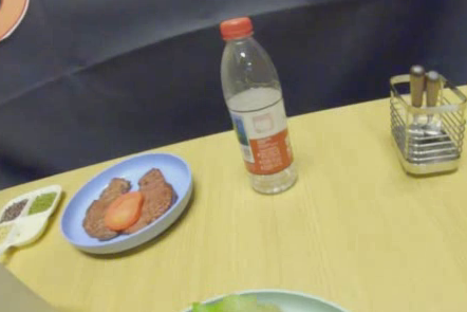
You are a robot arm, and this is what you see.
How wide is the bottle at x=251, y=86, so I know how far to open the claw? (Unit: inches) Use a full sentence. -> From the image, the width of the bottle at x=251, y=86 is estimated at 2.3 in.
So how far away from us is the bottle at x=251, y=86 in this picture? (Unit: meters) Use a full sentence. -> From where the picture was taken, the bottle at x=251, y=86 is about 0.340 m away.
